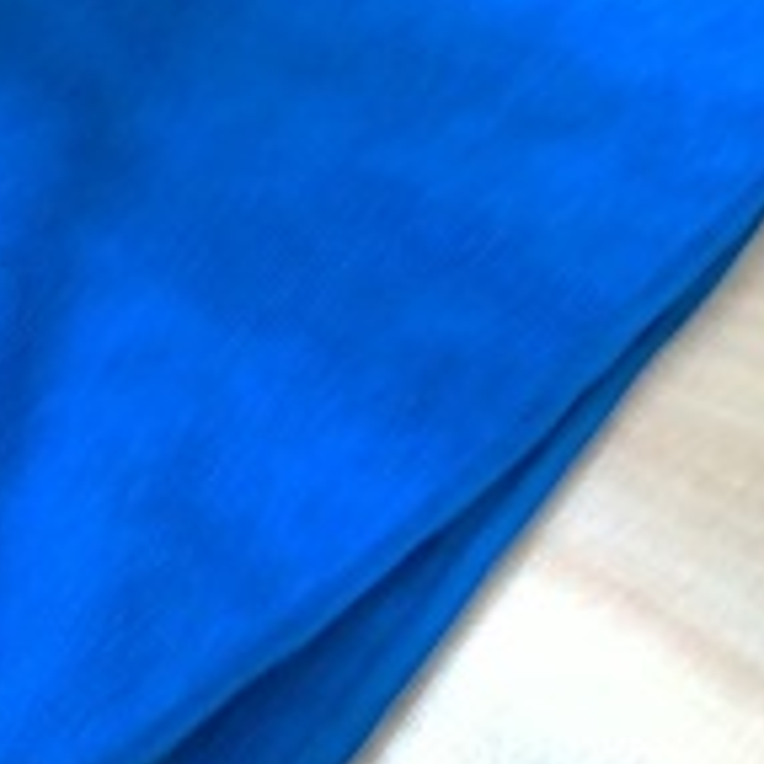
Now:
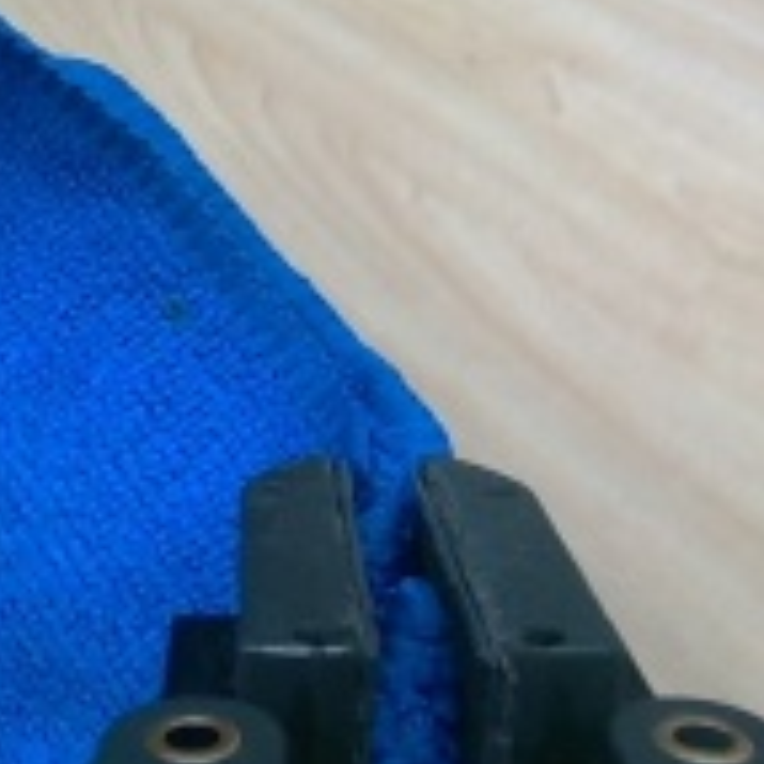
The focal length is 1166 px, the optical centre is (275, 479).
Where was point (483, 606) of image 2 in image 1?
on the gripper
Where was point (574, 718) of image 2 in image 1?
on the gripper
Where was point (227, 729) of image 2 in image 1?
on the gripper
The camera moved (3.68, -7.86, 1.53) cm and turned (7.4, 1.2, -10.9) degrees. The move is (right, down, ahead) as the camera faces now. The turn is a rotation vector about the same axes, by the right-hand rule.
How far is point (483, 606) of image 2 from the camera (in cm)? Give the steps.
In image 1: it moves with the camera, so can't triangulate
Estimated depth ≈ 7.9 cm
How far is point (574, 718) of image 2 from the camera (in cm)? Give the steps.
In image 1: it moves with the camera, so can't triangulate
Estimated depth ≈ 7.4 cm
